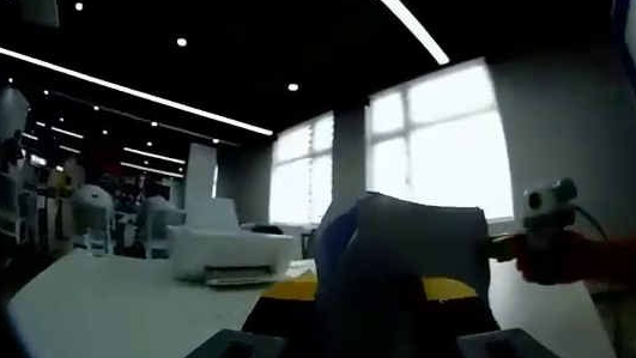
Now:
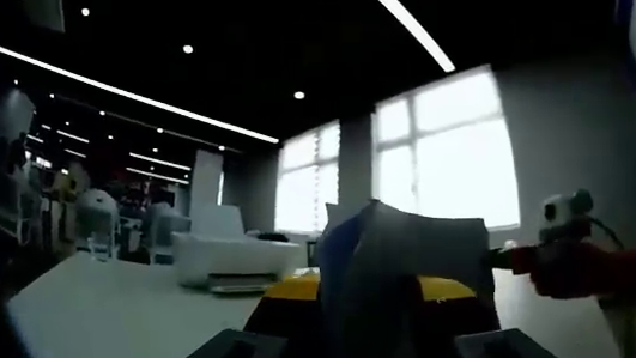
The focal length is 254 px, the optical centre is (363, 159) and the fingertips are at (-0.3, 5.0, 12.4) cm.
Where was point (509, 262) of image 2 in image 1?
[507, 254]
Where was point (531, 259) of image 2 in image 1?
[523, 248]
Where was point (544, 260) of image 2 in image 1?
[533, 248]
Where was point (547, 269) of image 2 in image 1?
[537, 260]
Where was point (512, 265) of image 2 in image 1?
[506, 255]
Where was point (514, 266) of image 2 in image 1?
[503, 256]
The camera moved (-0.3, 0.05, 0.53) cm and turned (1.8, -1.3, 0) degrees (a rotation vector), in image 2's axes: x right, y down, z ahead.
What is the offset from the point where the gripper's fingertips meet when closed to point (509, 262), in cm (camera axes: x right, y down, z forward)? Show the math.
Match in image 1: (507, 254)
Lens distortion: too large to triangulate
Depth by eye ≈ 24.3 cm
Right of the camera ≈ 17.2 cm
Down from the camera ≈ 12.1 cm
Offset = (right, down, depth) - fingertips = (17.2, 12.1, 24.3) - (-0.3, 5.0, 12.4) = (17.5, 7.1, 11.9) cm
Between the fingers? no
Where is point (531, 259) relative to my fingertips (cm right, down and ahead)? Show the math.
Match in image 1: (523, 248)
Lens distortion: too large to triangulate
Depth by eye ≈ 24.2 cm
Right of the camera ≈ 20.5 cm
Down from the camera ≈ 12.2 cm
Offset = (right, down, depth) - fingertips = (20.5, 12.2, 24.2) - (-0.3, 5.0, 12.4) = (20.8, 7.2, 11.8) cm
Between the fingers? no
